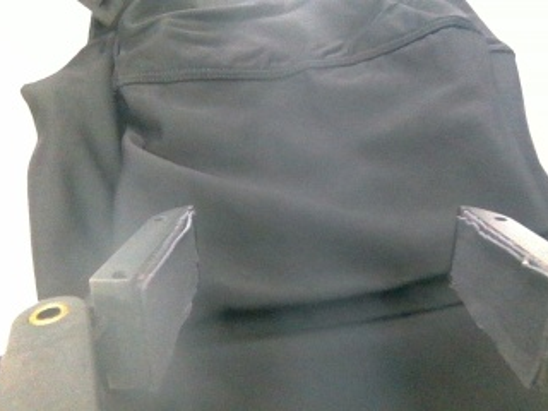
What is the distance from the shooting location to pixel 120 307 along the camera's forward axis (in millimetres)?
65

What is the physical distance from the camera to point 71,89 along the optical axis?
185mm

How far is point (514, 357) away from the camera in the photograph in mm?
71

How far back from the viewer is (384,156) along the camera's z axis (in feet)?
0.504

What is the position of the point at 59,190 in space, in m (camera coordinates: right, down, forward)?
(-0.089, -0.006, 0.157)

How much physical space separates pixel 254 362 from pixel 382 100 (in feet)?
0.408

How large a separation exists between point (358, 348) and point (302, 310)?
0.019 meters

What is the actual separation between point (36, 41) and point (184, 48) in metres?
0.105

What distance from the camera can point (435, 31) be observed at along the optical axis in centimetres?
18.0

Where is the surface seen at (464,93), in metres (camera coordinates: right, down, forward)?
(0.086, -0.051, 0.163)

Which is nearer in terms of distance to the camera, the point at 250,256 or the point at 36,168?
the point at 250,256

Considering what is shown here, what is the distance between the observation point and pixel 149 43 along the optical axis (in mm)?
193

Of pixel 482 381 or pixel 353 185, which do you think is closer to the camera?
pixel 482 381

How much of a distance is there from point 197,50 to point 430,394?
17.7cm

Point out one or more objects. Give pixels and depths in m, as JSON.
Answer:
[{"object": "dark fabric", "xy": [314, 144], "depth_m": 0.160}]

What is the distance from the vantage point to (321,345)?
105 millimetres

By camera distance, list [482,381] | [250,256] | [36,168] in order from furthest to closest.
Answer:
[36,168] → [250,256] → [482,381]

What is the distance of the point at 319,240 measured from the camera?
0.127 m
